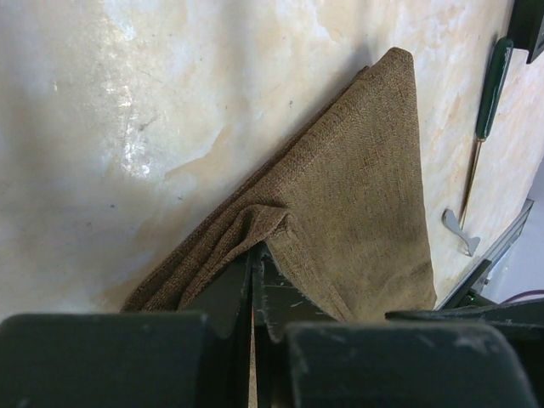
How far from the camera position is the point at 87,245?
0.105 meters

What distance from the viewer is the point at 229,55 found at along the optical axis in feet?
0.380

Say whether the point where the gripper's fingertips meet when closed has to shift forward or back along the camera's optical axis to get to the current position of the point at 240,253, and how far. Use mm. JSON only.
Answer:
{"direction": "back", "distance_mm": 21}

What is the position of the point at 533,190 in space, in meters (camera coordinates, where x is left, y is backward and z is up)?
(-0.483, -0.700, 0.024)

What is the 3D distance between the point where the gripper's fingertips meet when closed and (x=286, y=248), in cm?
2.3

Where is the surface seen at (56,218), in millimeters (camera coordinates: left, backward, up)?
(58, -96, -4)

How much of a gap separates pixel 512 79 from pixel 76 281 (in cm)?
38.6

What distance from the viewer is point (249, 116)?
13.1 cm

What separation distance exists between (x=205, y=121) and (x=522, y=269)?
86.3 cm

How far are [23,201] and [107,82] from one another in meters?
0.037

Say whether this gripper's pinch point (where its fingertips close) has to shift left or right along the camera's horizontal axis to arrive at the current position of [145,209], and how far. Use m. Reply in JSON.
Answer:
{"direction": "left", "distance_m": 0.032}

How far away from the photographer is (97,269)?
11.0 cm

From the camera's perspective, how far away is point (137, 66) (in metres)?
0.096

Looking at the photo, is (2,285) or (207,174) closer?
(2,285)

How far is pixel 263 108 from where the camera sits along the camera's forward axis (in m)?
0.135

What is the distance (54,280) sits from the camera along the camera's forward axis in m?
0.101

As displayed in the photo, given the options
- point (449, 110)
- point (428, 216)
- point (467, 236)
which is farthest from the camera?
point (467, 236)

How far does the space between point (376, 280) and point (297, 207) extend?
136 millimetres

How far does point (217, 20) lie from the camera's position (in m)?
0.108

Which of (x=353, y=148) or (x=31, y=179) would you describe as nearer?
(x=31, y=179)

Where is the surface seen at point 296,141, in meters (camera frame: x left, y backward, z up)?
(-0.010, -0.154, 0.026)

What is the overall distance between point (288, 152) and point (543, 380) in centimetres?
18.5

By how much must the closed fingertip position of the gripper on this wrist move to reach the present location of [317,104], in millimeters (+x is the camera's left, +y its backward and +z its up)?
(-27, -7, 61)

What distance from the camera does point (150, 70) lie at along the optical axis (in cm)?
9.9

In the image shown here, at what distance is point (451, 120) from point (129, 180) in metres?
0.246

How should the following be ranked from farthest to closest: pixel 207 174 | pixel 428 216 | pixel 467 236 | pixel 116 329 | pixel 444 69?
pixel 467 236
pixel 428 216
pixel 444 69
pixel 207 174
pixel 116 329

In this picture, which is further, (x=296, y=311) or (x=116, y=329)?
(x=296, y=311)
